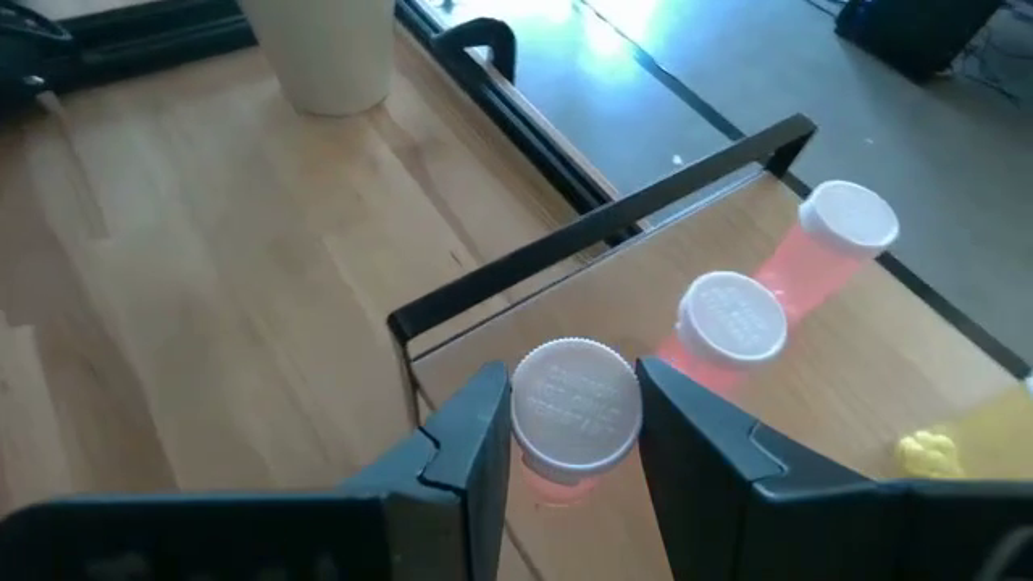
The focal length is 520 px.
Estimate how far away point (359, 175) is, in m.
0.43
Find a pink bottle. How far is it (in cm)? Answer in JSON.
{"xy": [844, 231], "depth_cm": 15.5}
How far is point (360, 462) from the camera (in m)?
0.31
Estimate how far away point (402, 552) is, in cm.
3.7
